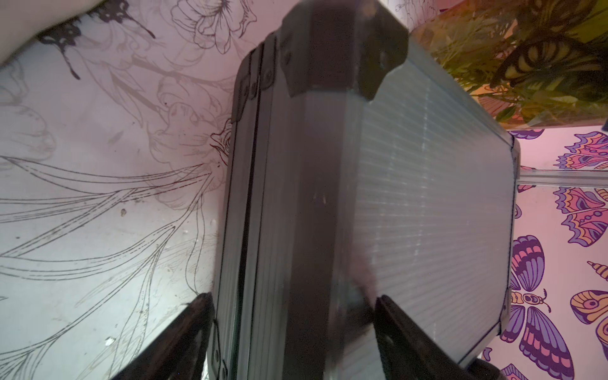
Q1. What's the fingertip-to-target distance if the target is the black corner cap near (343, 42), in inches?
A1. 4.1 in

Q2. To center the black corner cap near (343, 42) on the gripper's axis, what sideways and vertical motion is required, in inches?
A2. 0.7 in right / 3.8 in up

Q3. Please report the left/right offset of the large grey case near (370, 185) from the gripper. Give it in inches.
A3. 1.3 in right

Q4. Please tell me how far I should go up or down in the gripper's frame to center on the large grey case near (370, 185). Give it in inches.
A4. 1.8 in up

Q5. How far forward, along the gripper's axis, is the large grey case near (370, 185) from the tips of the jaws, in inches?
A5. 0.8 in

